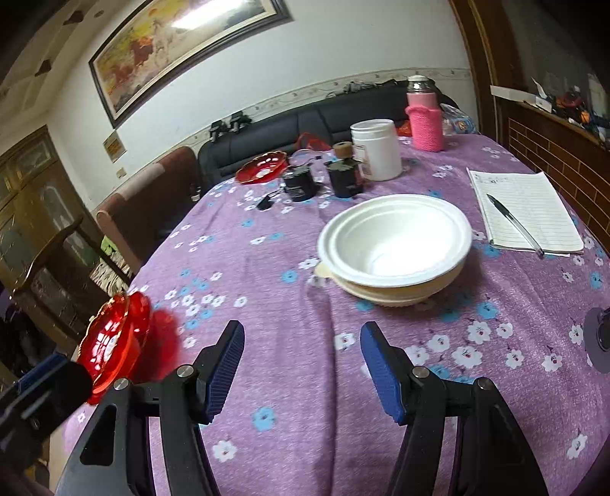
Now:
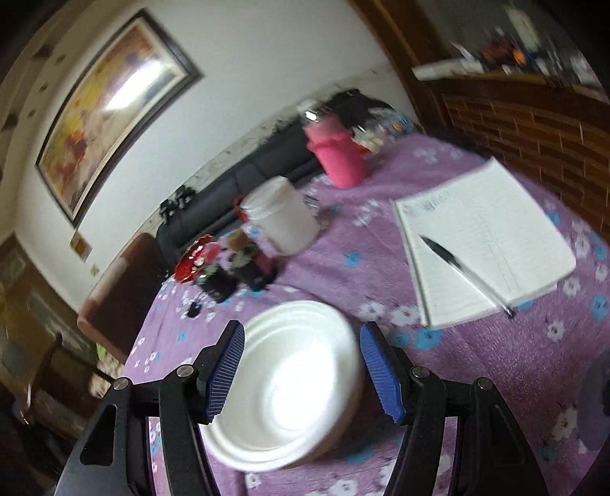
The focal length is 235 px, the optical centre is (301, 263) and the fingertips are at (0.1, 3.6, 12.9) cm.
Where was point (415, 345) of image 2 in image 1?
[483, 251]
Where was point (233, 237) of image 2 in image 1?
[340, 146]
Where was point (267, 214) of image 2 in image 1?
[372, 139]
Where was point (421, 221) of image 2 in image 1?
[487, 187]
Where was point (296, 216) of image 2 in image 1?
[393, 151]
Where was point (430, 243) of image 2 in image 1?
[494, 200]
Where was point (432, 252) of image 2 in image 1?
[494, 206]
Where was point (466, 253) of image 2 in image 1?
[517, 214]
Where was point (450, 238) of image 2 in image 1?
[507, 203]
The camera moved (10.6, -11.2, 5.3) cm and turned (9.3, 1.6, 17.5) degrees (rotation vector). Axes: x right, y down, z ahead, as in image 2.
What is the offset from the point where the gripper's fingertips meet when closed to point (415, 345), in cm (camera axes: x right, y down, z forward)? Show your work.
In image 1: (483, 251)
Lens distortion: too large to triangulate
Estimated depth ≈ 17.4 cm
Right of the camera ≈ 9.7 cm
Down from the camera ≈ 7.0 cm
Offset = (right, down, depth) - fingertips = (9.7, 7.0, 17.4) - (0.1, 3.6, 12.9) = (9.6, 3.4, 4.5) cm
Between the fingers? no
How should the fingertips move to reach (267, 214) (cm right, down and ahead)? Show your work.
In image 1: (372, 139)
Lens distortion: too large to triangulate
Estimated depth ≈ 34.0 cm
Right of the camera = (x - centre x) * depth / focal length = (267 - 301) * 34.0 / 235 = -4.9 cm
Down from the camera = (y - centre y) * depth / focal length = (214 - 263) * 34.0 / 235 = -7.1 cm
Offset = (right, down, depth) - fingertips = (-4.9, -7.1, 34.0) - (0.1, 3.6, 12.9) = (-5.0, -10.7, 21.1) cm
Between the fingers? no
